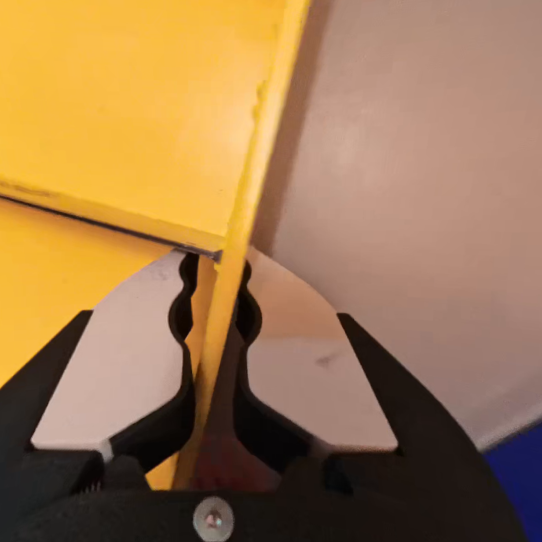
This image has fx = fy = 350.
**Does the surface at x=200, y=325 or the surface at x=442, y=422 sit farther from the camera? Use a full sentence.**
Given the surface at x=200, y=325 and the surface at x=442, y=422, the farther one from the lens is the surface at x=200, y=325.

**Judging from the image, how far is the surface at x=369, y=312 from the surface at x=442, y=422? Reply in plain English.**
Straight-line distance, the surface at x=369, y=312 to the surface at x=442, y=422: 0.111 metres.

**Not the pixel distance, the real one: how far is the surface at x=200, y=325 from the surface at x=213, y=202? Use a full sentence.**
Between the surface at x=200, y=325 and the surface at x=213, y=202, the distance is 0.064 metres.

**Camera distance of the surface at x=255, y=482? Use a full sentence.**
Judging by eye, the surface at x=255, y=482 is 0.197 metres from the camera.

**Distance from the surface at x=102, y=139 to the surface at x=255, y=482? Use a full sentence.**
A straight line from the surface at x=255, y=482 to the surface at x=102, y=139 would be 0.204 metres long.

